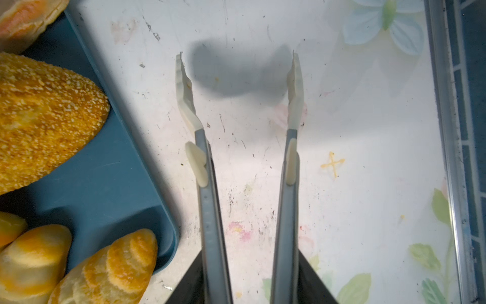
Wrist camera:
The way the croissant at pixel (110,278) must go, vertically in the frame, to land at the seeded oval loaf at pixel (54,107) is up.
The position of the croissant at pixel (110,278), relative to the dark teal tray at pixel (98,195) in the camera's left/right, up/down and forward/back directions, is 41 mm right, 60 mm down and 36 mm back.
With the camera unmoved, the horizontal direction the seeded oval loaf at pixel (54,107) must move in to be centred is right.
